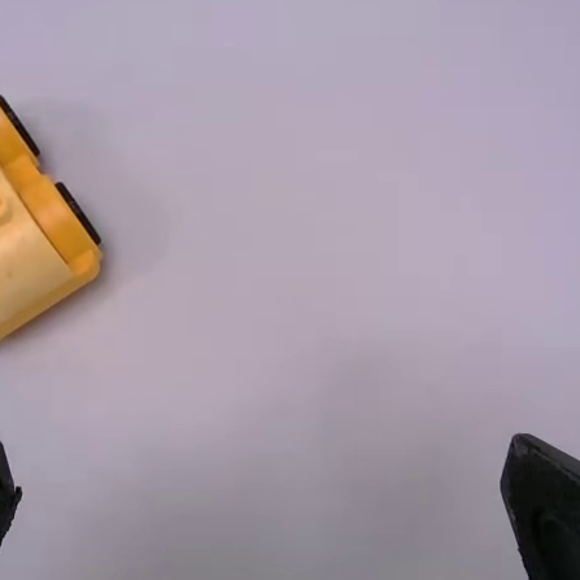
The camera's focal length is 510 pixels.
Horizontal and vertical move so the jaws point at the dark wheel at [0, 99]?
In the wrist camera view, aligning the jaws with the dark wheel at [0, 99] takes a move of 9.5 cm left and 5.2 cm up.
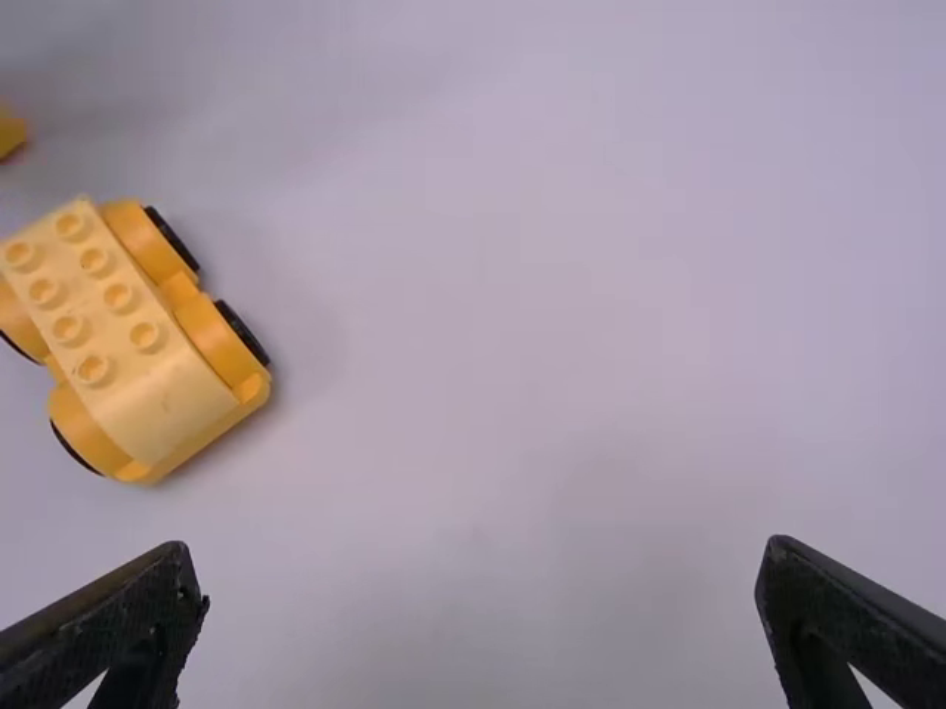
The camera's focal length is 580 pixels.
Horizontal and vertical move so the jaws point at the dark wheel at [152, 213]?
In the wrist camera view, aligning the jaws with the dark wheel at [152, 213] takes a move of 11.0 cm left and 3.3 cm up.
